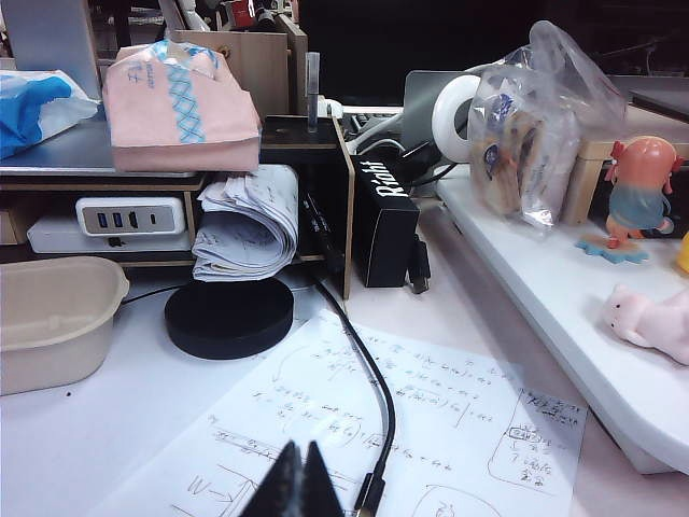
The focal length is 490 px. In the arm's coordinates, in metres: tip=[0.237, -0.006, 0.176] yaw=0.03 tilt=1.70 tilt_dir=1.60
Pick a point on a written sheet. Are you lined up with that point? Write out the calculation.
Written sheet: at (419, 421)
Spot straight below the gripper: below the picture
Offset right in the picture ≈ 0.054 m
Offset up in the picture ≈ 0.174 m
Picture right, in the arm's axes = (cos(yaw), sin(yaw)) = (cos(0.03), sin(0.03)) = (1.000, 0.030)
Picture up, in the arm's axes = (-sin(yaw), cos(yaw)) = (-0.030, 1.000)
Move = offset right · picture right + offset up · picture up = 0.054 · (1.000, 0.030) + 0.174 · (-0.030, 1.000) = (0.049, 0.176) m
New position = tip + move = (0.237, -0.006) + (0.049, 0.176) = (0.286, 0.170) m
Length of the move = √(0.049² + 0.176²) = 0.183 m
Lined up (within 0.02 m)? 0.183 ≥ 0.02, so no
